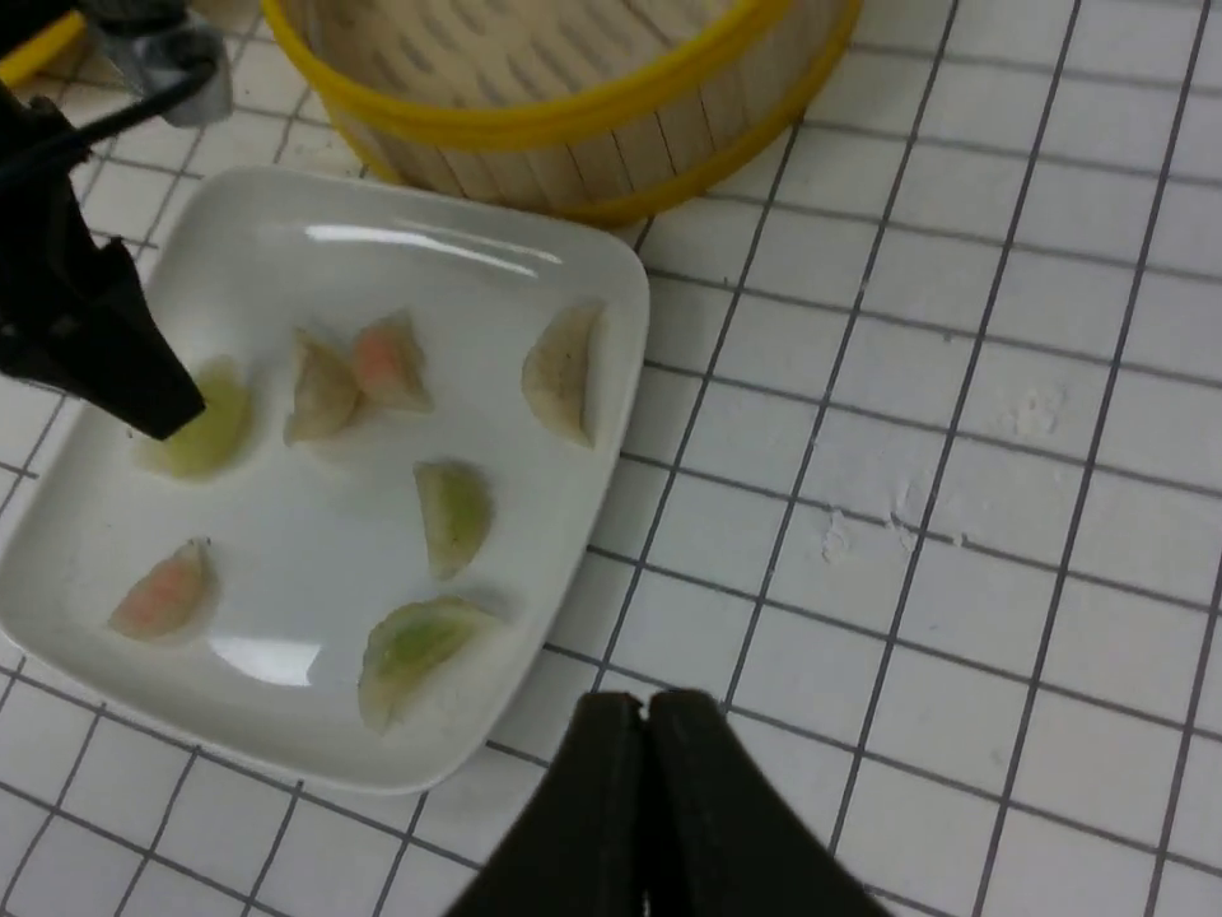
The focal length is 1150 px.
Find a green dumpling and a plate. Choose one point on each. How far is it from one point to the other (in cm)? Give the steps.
Green dumpling: at (418, 638), depth ~ 42.2 cm
Plate: at (299, 250), depth ~ 52.5 cm
Difference in the image plane ~ 17.7 cm
Depth difference = 52.5 - 42.2 = 10.3 cm
Distance = sqrt(difference in the image plane**2 + depth difference**2) = sqrt(17.7**2 + 10.3**2) = 20.5 cm
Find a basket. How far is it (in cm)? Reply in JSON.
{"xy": [570, 110], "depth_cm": 42.9}
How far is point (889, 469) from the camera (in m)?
0.424
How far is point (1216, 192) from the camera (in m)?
0.430
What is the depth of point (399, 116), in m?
0.451
